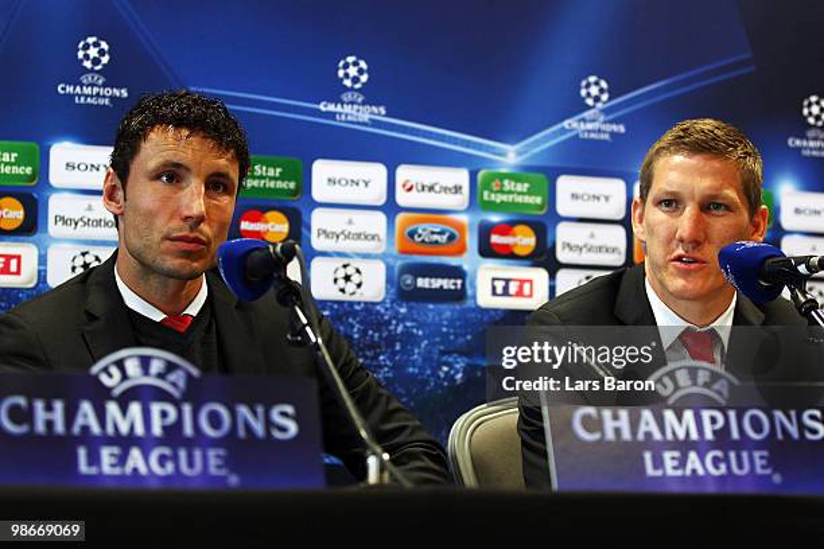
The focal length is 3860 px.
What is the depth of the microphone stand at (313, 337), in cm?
408.1
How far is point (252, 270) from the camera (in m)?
4.172
